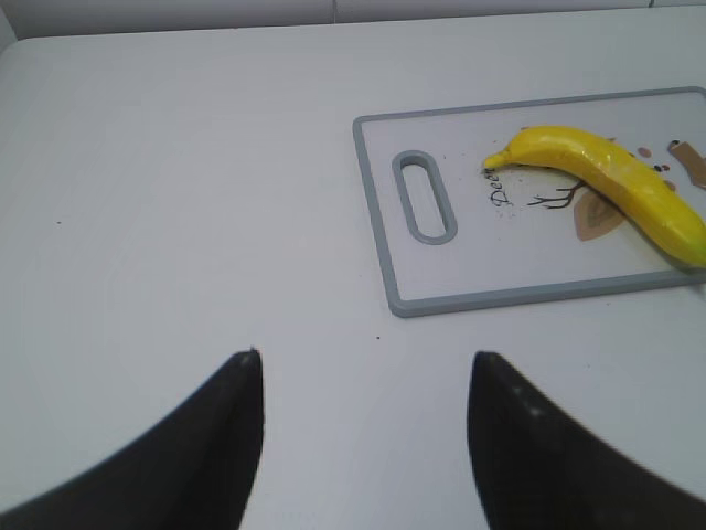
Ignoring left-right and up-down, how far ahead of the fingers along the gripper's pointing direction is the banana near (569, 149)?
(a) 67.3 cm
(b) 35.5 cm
(b)
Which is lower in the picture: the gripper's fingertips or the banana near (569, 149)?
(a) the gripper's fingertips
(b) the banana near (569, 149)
(a)
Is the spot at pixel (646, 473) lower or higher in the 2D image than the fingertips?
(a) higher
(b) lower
(b)
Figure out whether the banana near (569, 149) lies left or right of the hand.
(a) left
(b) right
(b)
